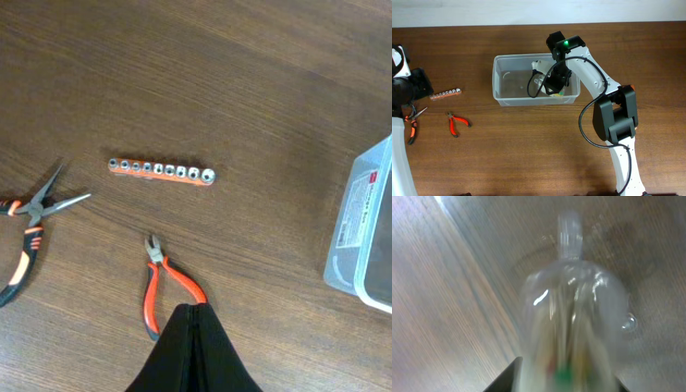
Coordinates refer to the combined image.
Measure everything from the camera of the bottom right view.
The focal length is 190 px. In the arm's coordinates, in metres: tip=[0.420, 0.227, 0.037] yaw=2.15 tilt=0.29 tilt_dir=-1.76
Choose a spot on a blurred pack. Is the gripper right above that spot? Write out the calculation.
Blurred pack: pixel (570, 322)
Going straight down, the gripper lands at: (565, 333)
Gap right in the image: about 0.003 m
Gap up in the image: about 0.010 m
Image right, in the arm's axes = (cos(yaw), sin(yaw)) = (cos(2.15), sin(2.15)) = (-0.547, 0.837)
Image up, in the arm's axes = (-sin(yaw), cos(yaw)) = (-0.837, -0.547)
Move = gap right * image right + gap up * image up = 0.003 * (-0.547, 0.837) + 0.010 * (-0.837, -0.547) = (-0.010, -0.003) m
New position = tip + move = (0.420, 0.227) + (-0.010, -0.003) = (0.410, 0.224) m
Distance to move = sqrt((-0.010)^2 + (-0.003)^2) = 0.010 m
Lined up (within 0.02 m)? 0.010 < 0.02, so yes
